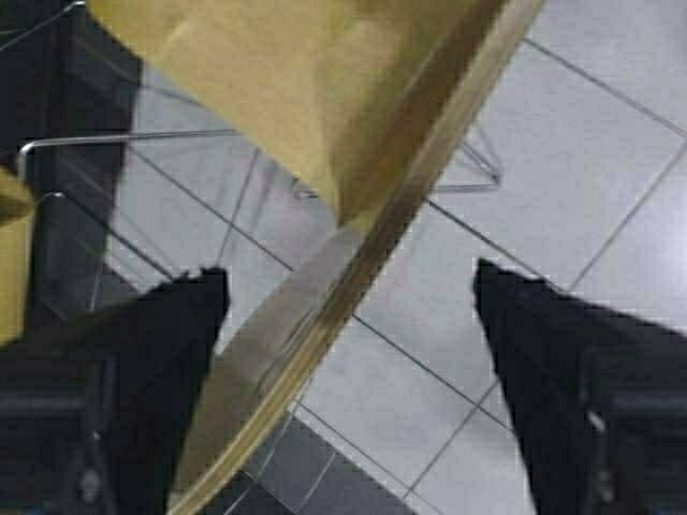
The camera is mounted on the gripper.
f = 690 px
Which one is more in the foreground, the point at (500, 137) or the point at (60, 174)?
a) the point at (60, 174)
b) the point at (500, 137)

b)

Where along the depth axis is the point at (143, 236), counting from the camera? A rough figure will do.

5 ft.

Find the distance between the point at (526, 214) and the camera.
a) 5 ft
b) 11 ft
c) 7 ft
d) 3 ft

d)

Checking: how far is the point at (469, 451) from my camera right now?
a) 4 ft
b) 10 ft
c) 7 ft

a)

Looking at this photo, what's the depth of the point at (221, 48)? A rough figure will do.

2 ft.

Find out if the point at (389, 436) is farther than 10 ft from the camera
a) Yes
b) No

b)

